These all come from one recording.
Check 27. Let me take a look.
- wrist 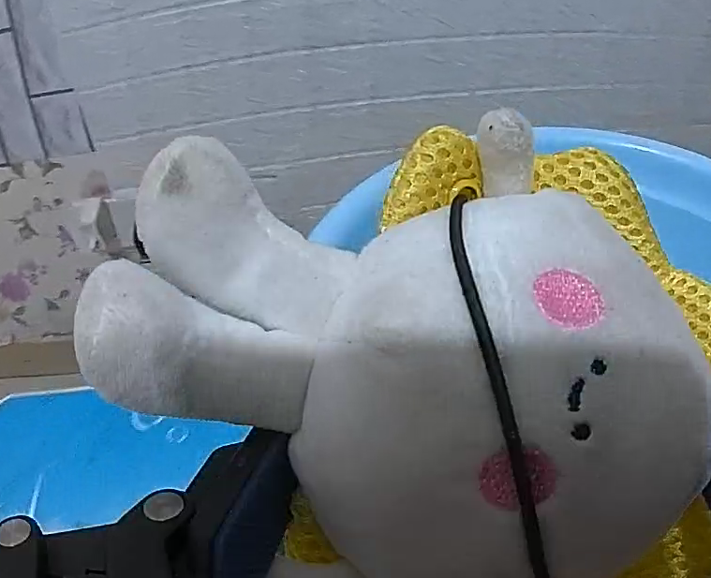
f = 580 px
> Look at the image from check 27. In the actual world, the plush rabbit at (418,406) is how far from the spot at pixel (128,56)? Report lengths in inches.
26.0 inches.
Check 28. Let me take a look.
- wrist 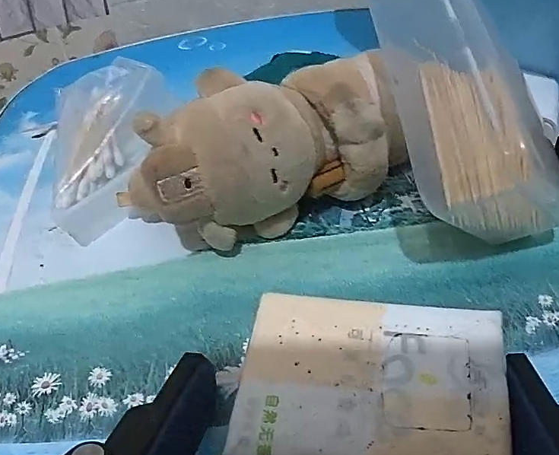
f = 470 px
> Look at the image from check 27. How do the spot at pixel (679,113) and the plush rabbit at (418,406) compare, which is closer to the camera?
The plush rabbit at (418,406).
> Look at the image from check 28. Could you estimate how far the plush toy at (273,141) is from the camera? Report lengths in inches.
5.4 inches.
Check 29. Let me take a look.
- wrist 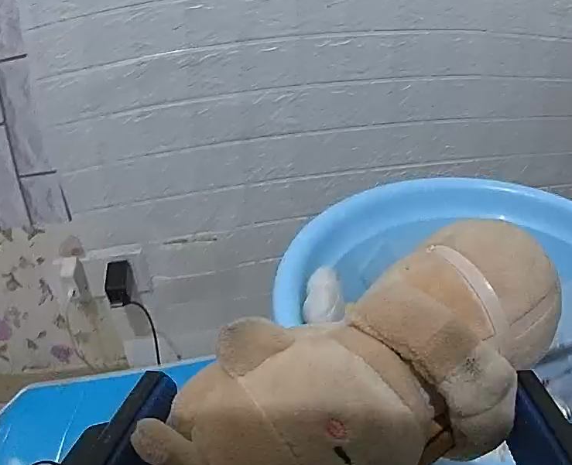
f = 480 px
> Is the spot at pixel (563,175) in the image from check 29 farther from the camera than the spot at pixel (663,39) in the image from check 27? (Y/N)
Y.
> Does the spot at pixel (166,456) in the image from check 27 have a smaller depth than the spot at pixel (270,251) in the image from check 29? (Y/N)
Y.
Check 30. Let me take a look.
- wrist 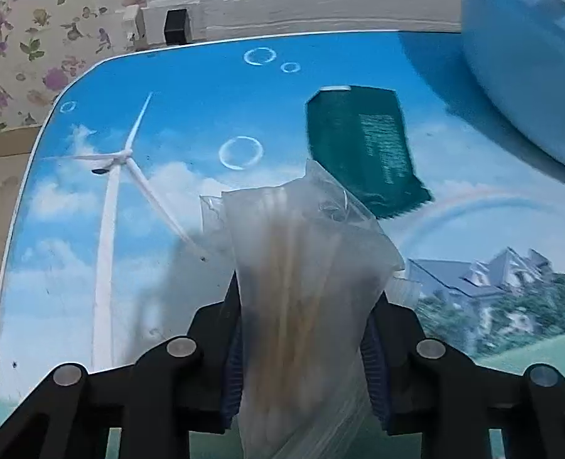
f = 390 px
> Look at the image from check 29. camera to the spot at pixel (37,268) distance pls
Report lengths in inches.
30.6 inches.
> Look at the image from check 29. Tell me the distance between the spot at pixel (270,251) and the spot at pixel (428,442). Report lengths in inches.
29.0 inches.
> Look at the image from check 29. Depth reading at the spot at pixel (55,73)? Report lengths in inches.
23.8 inches.
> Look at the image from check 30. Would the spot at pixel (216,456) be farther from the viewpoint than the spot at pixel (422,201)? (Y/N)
N.
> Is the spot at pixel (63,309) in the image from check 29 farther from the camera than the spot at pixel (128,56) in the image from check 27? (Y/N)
Y.
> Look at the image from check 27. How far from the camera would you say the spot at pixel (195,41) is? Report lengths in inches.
23.6 inches.
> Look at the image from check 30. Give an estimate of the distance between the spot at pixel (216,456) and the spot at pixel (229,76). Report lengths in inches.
7.7 inches.
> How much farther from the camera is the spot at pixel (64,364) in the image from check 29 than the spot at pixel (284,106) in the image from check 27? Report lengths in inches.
9.6 inches.
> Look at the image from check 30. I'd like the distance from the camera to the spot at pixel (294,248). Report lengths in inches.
3.9 inches.
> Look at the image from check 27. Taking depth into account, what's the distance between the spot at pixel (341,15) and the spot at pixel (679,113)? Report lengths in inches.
19.8 inches.
